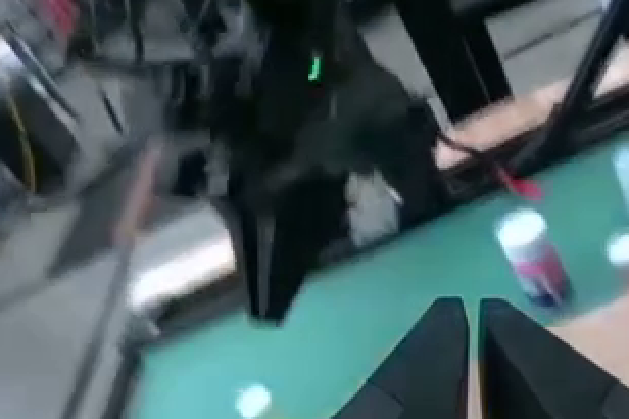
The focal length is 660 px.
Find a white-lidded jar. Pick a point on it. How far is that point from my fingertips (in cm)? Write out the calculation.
Where the fingertips would meet: pixel (473, 326), depth ≈ 11.0 cm
White-lidded jar: pixel (521, 227), depth ≈ 51.0 cm
Ahead = object depth - fingertip depth = 51.0 - 11.0 = 40.0 cm
Right of the fingertips ≈ 7.4 cm
Down from the fingertips ≈ -0.6 cm
Straight-line distance = √(ahead² + right² + down²) = √(40.0² + 7.4² + (-0.6)²) = 40.7 cm
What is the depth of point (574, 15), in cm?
285.8
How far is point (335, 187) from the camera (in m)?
0.362
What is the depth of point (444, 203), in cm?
68.7
